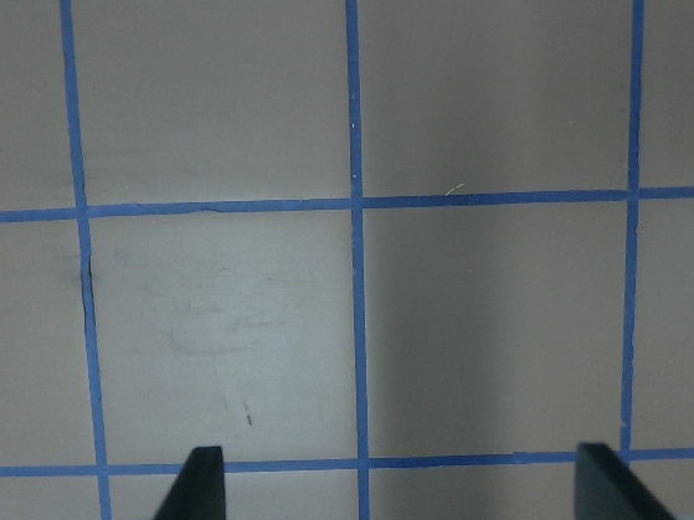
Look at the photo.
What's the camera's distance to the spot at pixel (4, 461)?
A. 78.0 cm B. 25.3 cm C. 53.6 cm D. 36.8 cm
C
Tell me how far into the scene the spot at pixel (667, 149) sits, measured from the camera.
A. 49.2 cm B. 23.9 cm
A
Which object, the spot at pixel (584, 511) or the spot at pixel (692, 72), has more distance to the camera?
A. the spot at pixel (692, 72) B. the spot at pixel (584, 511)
A
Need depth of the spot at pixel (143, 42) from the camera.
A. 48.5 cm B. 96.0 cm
A
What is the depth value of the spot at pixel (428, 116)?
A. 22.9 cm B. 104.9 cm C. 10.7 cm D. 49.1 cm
D
